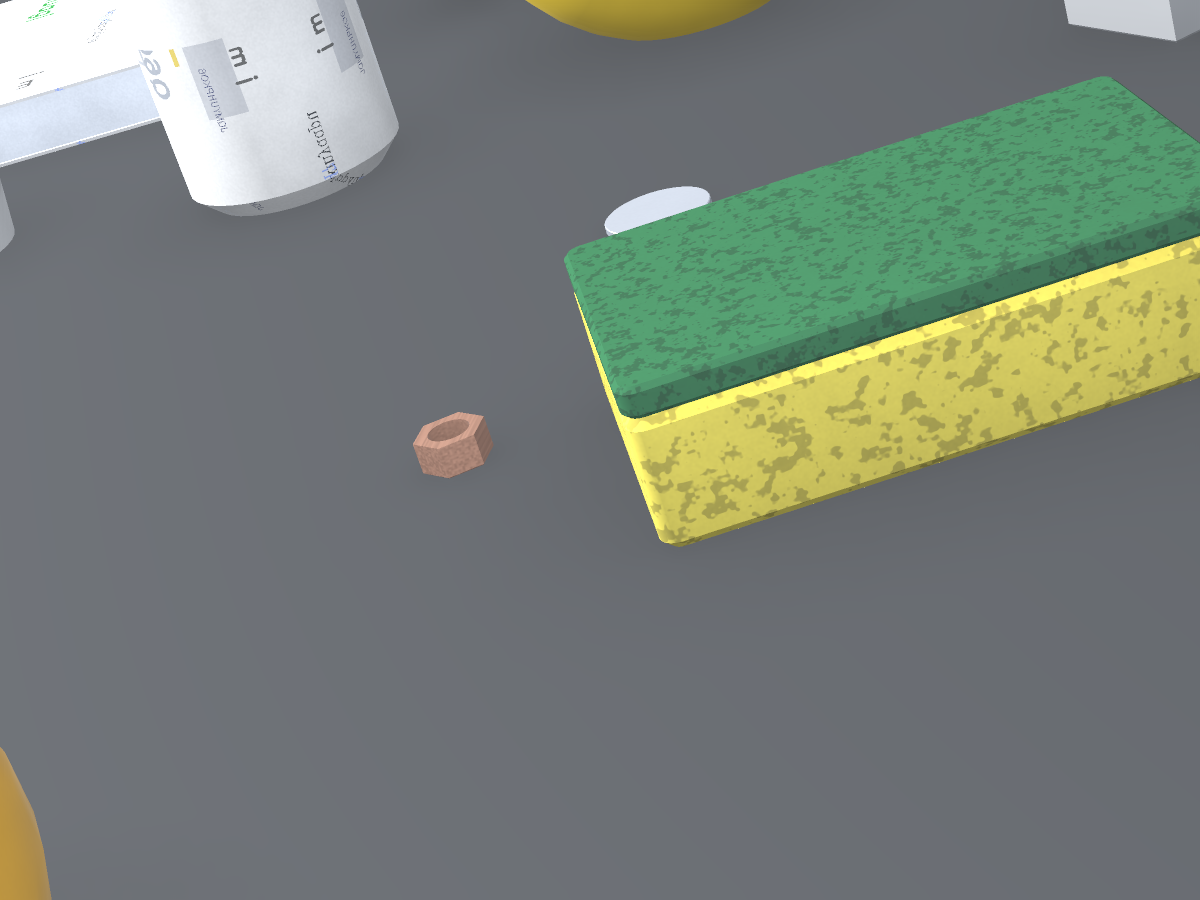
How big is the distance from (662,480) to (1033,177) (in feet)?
0.288

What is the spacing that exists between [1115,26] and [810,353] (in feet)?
0.706

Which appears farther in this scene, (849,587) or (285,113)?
(285,113)

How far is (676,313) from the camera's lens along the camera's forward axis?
15.29 inches

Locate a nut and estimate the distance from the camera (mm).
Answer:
(453, 445), 429 mm

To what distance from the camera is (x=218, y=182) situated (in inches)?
23.77

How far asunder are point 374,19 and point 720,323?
0.420 m

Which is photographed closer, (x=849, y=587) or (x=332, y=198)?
(x=849, y=587)

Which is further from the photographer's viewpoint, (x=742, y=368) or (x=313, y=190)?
(x=313, y=190)

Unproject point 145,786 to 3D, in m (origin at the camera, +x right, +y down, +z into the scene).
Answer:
(-0.073, 0.054, 0.363)

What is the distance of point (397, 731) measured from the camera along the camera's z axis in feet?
1.166

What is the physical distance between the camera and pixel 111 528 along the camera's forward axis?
0.456 metres

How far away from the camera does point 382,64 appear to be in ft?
2.340

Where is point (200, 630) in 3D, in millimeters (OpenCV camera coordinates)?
(-72, 33, 405)

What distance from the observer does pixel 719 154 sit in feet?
1.803

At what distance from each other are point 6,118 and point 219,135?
0.542 ft

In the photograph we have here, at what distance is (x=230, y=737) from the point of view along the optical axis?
14.51 inches

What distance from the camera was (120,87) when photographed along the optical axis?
72.6 cm
